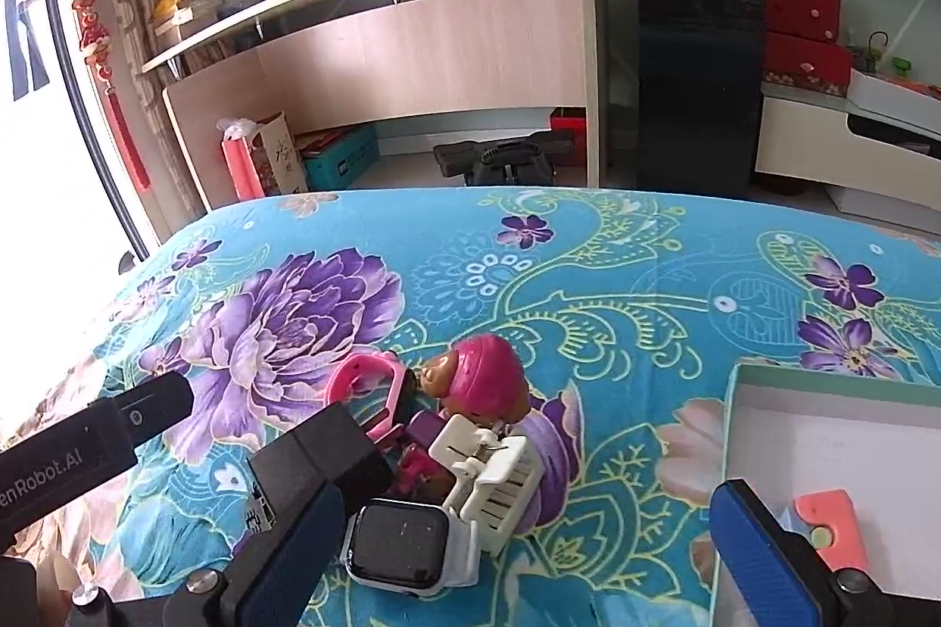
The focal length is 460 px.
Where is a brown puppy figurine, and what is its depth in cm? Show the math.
Pixel: (477, 378)
Edges: (454, 345), (497, 423)
Apparent span = √((497 - 454)² + (423 - 345)²) = 89 px
Physical span ≈ 3.7 cm
Depth = focal length · physical span / apparent span = 460 · 3.7 / 89 = 19.1 cm
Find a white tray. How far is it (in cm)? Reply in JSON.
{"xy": [813, 436], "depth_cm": 20.2}
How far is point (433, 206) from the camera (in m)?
0.394
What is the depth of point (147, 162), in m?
1.000
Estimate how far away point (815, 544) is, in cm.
14.7
